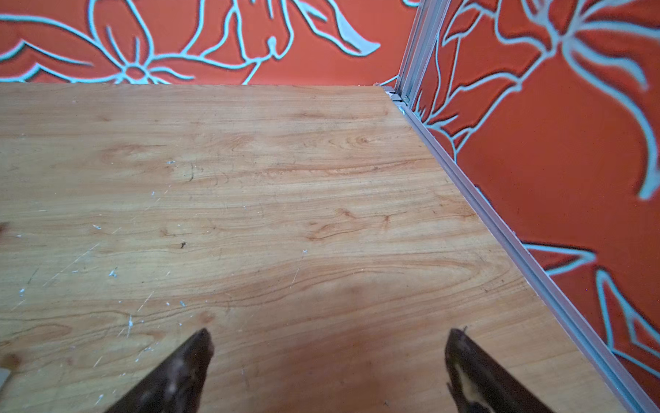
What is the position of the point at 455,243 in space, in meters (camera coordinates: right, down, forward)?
(0.119, 0.033, 0.236)

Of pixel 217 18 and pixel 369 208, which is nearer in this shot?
pixel 369 208

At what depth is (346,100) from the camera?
1.286ft

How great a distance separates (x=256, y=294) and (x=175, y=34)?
1.251ft

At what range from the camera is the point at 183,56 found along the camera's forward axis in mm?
372

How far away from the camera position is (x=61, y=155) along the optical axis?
0.247 m

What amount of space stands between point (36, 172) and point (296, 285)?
0.888 ft

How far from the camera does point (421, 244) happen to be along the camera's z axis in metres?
0.230

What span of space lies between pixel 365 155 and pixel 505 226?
0.665ft

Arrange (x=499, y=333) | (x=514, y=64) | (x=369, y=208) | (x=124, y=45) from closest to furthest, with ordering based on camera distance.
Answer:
(x=499, y=333)
(x=369, y=208)
(x=514, y=64)
(x=124, y=45)

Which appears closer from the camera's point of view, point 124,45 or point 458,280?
point 458,280

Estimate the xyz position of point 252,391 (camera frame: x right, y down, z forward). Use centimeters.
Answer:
(-4.6, 10.2, 14.6)

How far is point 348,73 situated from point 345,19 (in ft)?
0.257

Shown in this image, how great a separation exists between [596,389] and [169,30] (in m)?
0.571

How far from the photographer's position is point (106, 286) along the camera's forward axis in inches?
6.79

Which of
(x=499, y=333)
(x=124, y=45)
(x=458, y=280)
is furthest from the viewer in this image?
(x=124, y=45)

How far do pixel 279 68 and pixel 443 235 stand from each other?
36.2 cm

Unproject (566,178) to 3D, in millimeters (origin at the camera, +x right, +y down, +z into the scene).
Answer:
(245, -27, 257)

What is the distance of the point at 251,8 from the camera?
0.352m

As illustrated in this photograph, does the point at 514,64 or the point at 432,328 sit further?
the point at 514,64

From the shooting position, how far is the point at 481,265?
0.223 metres

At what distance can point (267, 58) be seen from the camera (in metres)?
0.401

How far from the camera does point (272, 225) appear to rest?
22.4cm
